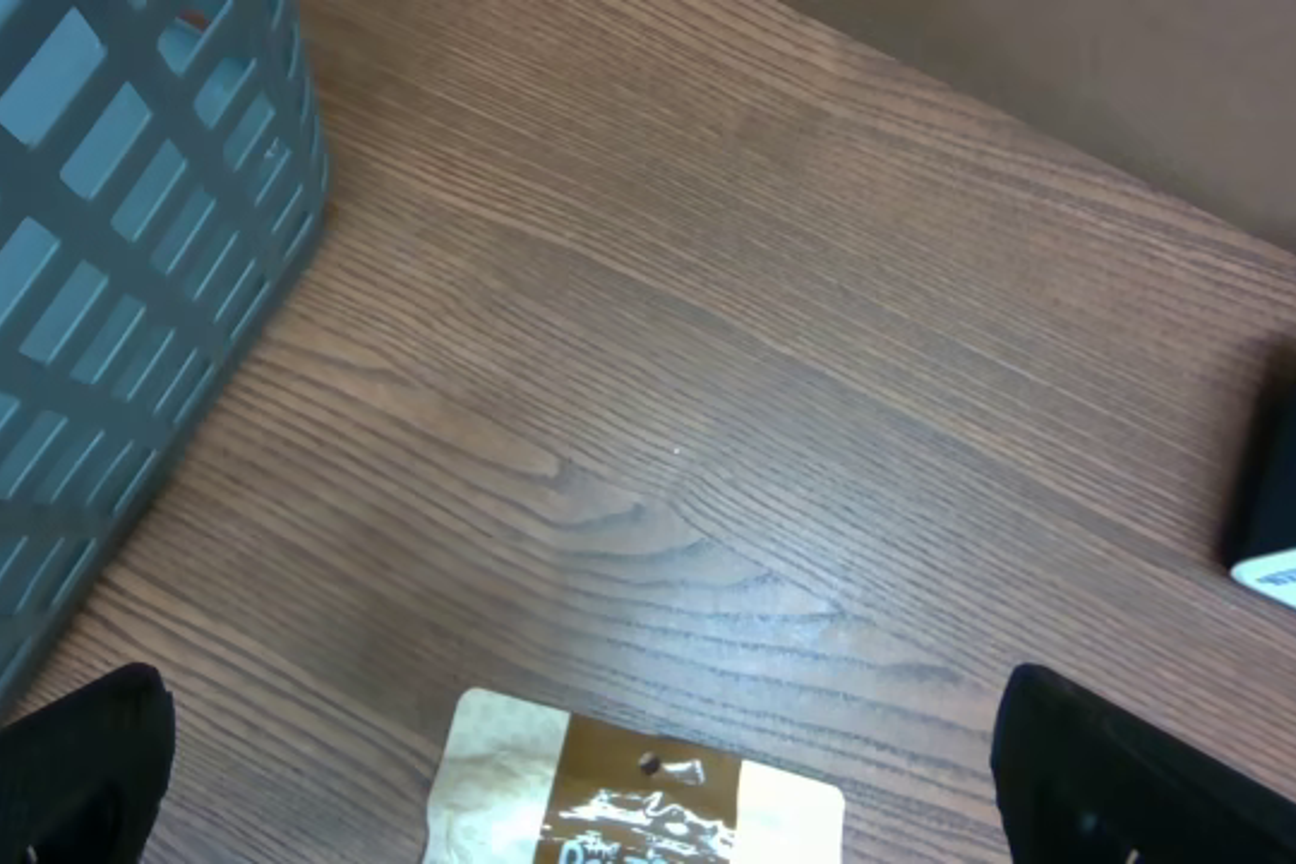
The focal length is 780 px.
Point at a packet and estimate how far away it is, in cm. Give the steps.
Position in the image: (565, 790)
Edges: (438, 776), (800, 776)
Apparent span = 800 − 438 = 362 px
True span ≈ 14.1 cm
Distance = focal length × true span ÷ apparent span = 780 × 14.1 ÷ 362 = 30.4 cm
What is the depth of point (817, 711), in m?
0.314
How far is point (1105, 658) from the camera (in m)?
0.324
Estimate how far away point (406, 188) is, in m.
0.352
